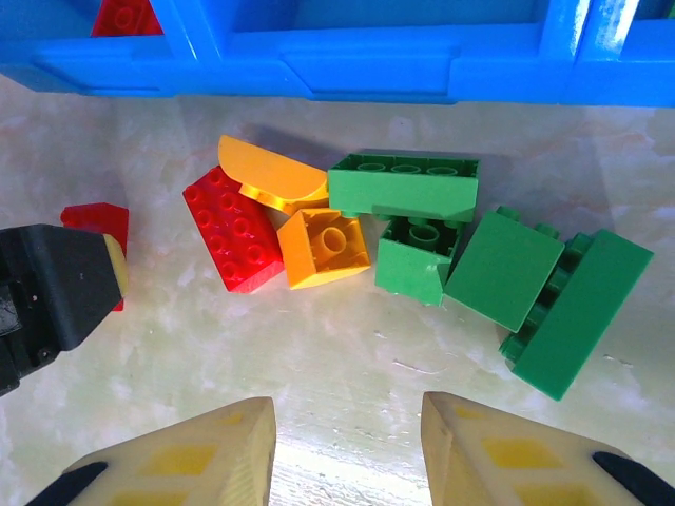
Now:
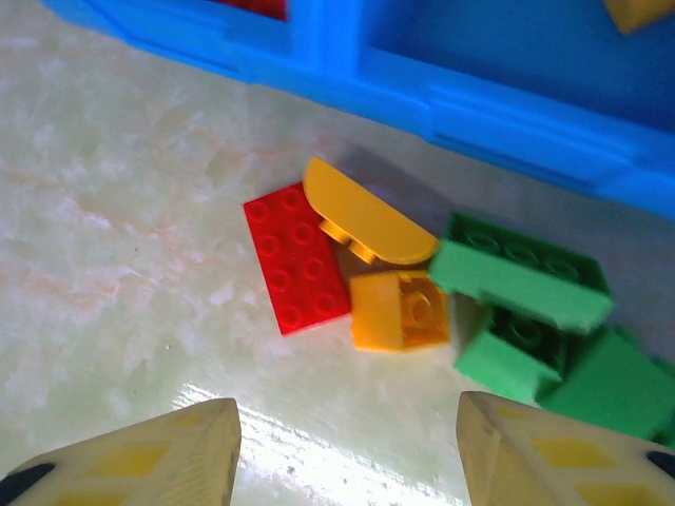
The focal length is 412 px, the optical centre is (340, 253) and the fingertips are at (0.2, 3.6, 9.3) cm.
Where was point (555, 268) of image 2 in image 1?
[435, 172]
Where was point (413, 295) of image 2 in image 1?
[325, 228]
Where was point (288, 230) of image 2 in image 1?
[216, 201]
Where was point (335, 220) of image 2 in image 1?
[247, 181]
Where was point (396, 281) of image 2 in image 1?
[301, 217]
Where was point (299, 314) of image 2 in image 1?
[235, 268]
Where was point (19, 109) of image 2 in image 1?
[19, 171]
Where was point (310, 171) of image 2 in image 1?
[220, 147]
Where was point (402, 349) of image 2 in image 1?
[319, 273]
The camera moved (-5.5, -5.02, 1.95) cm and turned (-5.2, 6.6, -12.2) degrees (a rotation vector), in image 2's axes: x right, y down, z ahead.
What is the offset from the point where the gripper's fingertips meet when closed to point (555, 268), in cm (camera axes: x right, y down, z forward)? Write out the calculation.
Match in image 1: (435, 172)
Lens distortion: small
Corrected for the turn = (435, 172) rotated by (5.2, -6.6, 12.2) degrees = (407, 152)
Disparity in x = 407 − 555 = -148 px
Pixels from centre = 407 − 340 = 67 px
Depth = (focal length × move right − pixels from centre × move ahead) ÷ disparity = (412 × (-5.5) − 67 × 1.95) ÷ (-148) = (-2266 − 130.65) ÷ (-148) = -2396.65 ÷ (-148) = 16.2 cm
Right of the camera = (x − centre x) × depth ÷ focal length = (555 − 340) × 16.2 ÷ 412 = 8.5 cm
Down from the camera = (y − centre y) × depth ÷ focal length = (268 − 253) × 16.2 ÷ 412 = 0.6 cm
From the fingertips = (right, down, depth) − fingertips = (8.5, 0.6, 16.2) − (0.2, 3.6, 9.3) = (8.3, -3.0, 6.9) cm
Is that point where the fingertips would close? no
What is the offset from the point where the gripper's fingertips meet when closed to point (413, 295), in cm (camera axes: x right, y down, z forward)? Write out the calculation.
Match in image 1: (325, 228)
Lens distortion: small
Corrected for the turn = (325, 228) rotated by (5.2, -6.6, 12.2) degrees = (287, 182)
Disparity in x = 287 − 413 = -126 px
Pixels from centre = 287 − 340 = -53 px
Depth = (focal length × move right − pixels from centre × move ahead) ÷ disparity = (412 × (-5.5) − (-53) × 1.95) ÷ (-126) = (-2266 − (-103.35)) ÷ (-126) = -2162.65 ÷ (-126) = 17.2 cm
Right of the camera = (x − centre x) × depth ÷ focal length = (413 − 340) × 17.2 ÷ 412 = 3.0 cm
Down from the camera = (y − centre y) × depth ÷ focal length = (295 − 253) × 17.2 ÷ 412 = 1.8 cm
From the fingertips = (right, down, depth) − fingertips = (3.0, 1.8, 17.2) − (0.2, 3.6, 9.3) = (2.8, -1.8, 7.9) cm
Is that point where the fingertips would close? no
